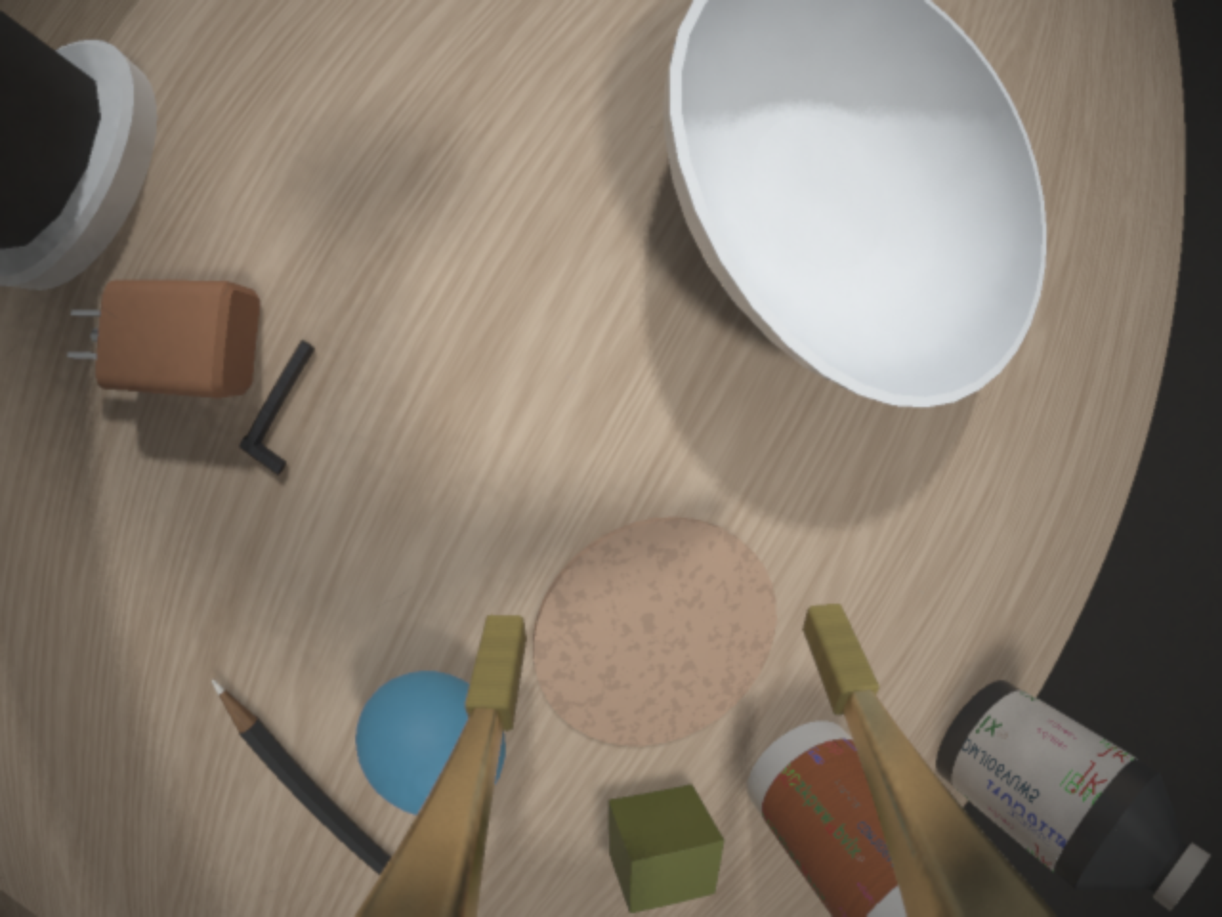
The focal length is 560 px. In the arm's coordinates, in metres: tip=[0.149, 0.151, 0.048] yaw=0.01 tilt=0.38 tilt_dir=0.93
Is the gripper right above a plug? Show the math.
Plug: pixel (174, 337)
Going straight down, the gripper lands at: (623, 567)
Gap right in the image ≈ -0.126 m
Gap up in the image ≈ 0.078 m
Image right, in the arm's axes = (cos(yaw), sin(yaw)) = (cos(0.01), sin(0.01)) = (1.000, 0.010)
Image up, in the arm's axes = (-sin(yaw), cos(yaw)) = (-0.010, 1.000)
Move = gap right × image right + gap up × image up = -0.126 × (1.000, 0.010) + 0.078 × (-0.010, 1.000) = (-0.127, 0.077) m
Goal = tip + move = (0.149, 0.151) + (-0.127, 0.077) = (0.022, 0.228) m
Length of the move = √((-0.127)² + 0.077²) = 0.149 m
Lined up (within 0.02 m)? 0.149 ≥ 0.02, so no
